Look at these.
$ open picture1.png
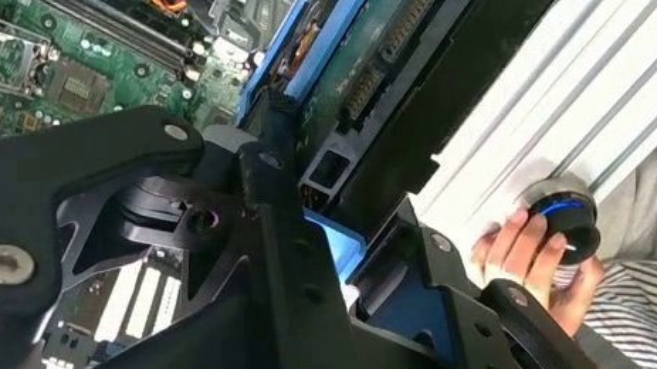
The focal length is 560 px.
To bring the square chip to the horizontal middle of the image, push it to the right.
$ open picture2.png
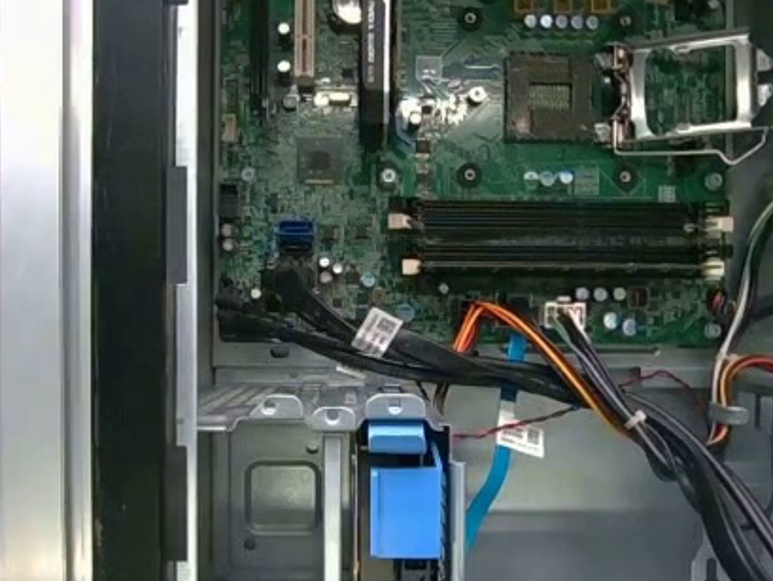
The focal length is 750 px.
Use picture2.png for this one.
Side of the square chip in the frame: right.
